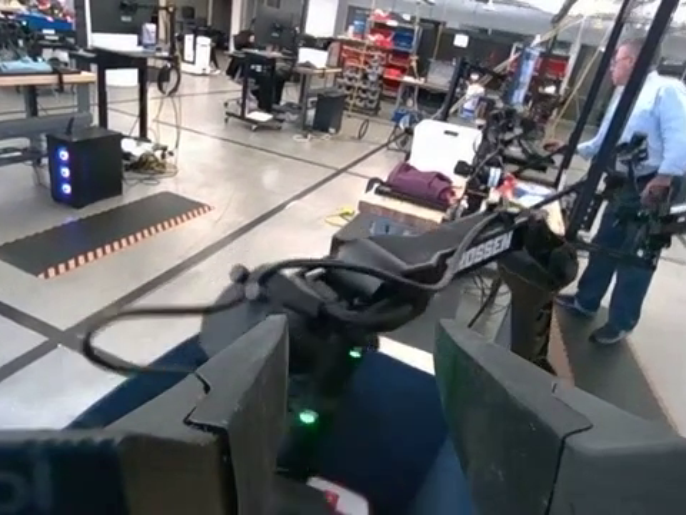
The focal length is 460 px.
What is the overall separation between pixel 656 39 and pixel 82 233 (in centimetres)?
320.5

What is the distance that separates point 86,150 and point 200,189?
3.314 ft

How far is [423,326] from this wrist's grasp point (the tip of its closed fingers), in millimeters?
2274

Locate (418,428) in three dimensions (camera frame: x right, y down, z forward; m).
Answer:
(0.081, 0.184, 0.500)

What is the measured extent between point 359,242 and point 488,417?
31.0cm

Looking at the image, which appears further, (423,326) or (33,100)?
(33,100)

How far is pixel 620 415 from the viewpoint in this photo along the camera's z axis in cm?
6.5

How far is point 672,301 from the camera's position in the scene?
3641 millimetres

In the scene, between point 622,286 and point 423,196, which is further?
point 622,286

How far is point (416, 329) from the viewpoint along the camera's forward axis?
7.621 feet

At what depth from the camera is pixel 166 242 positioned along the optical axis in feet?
10.35

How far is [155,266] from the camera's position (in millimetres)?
2841

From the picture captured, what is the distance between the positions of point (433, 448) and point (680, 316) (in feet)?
12.41

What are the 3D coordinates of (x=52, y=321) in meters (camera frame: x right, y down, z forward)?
(-1.436, 0.314, 2.216)

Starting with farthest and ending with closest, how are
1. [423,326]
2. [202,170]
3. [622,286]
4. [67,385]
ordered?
[202,170] > [622,286] > [423,326] > [67,385]

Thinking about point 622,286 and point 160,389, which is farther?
point 622,286

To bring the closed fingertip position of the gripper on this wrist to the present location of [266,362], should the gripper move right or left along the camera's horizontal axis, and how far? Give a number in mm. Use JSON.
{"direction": "left", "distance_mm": 20}

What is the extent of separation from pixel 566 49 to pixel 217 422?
5.89 metres

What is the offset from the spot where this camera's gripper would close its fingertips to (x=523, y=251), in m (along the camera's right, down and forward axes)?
(0.188, -0.027, 0.396)

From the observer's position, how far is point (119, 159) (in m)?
3.61

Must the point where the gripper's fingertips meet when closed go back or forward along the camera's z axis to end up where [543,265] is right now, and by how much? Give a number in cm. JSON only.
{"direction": "forward", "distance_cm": 38.9}

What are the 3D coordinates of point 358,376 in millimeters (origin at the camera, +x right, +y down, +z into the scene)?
(16, 133, 517)

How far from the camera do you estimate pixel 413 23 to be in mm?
5582

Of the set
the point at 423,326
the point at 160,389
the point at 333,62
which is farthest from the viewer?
the point at 333,62

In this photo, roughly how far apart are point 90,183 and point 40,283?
4.037 feet

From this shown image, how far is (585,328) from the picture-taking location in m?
3.06

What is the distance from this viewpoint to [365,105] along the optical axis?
6163 millimetres
